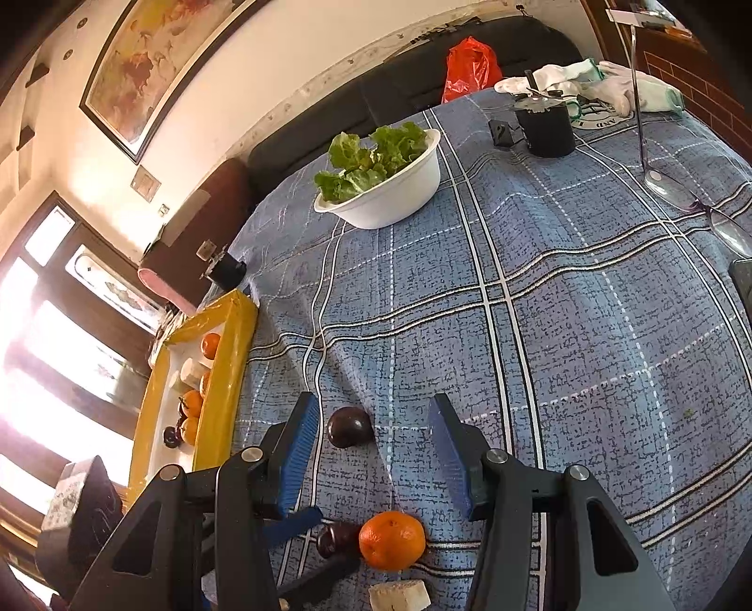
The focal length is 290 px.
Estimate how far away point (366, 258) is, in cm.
27.4
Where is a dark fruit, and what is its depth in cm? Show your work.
Position in the image: (348, 427)
Opposite edges: (344, 407), (353, 445)
Span in pixels = √((353 - 344)² + (445 - 407)²) = 39 px
Physical span ≈ 2.5 cm
Depth = focal length · physical span / span in pixels = 290 · 2.5 / 39 = 18.6 cm
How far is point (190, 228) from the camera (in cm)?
122.3
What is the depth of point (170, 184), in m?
1.709
